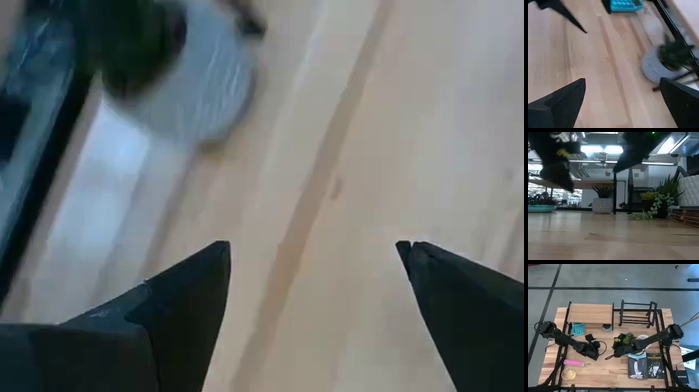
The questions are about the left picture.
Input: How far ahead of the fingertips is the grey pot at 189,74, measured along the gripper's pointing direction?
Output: around 13.1 cm
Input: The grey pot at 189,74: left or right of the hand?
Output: left
